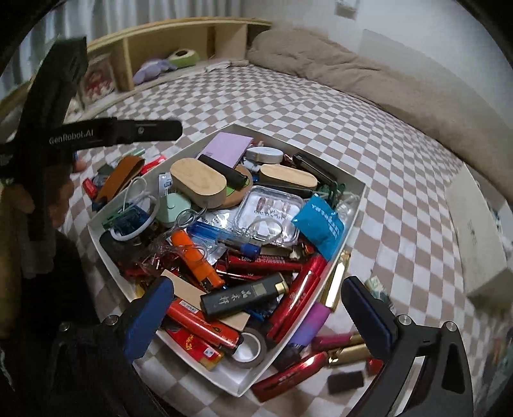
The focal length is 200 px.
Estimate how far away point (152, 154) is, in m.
0.349
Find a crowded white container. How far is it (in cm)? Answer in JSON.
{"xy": [349, 205], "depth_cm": 26.3}
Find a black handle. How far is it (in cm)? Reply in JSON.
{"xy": [106, 133], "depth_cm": 8.3}
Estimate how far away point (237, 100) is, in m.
0.537
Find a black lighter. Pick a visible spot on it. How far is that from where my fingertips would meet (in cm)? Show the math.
Where the fingertips would meet: pixel (260, 275), depth ≈ 12.9 cm
Black lighter: pixel (244, 297), depth ≈ 16.3 cm
Ahead = object depth - fingertip depth = 16.3 - 12.9 = 3.4 cm
Right of the fingertips ≈ -1.4 cm
Down from the fingertips ≈ 3.0 cm
Total distance = √(ahead² + right² + down²) = √(3.4² + (-1.4)² + 3.0²) = 4.7 cm
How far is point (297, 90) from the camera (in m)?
0.645
